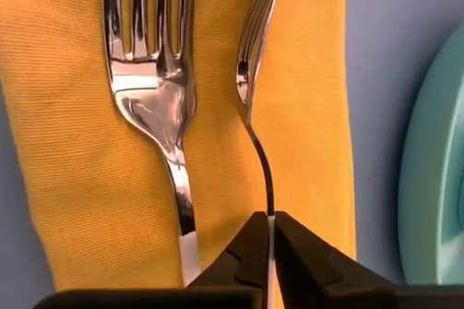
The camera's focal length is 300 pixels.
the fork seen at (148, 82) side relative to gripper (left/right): left
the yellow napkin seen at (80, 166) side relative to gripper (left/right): left
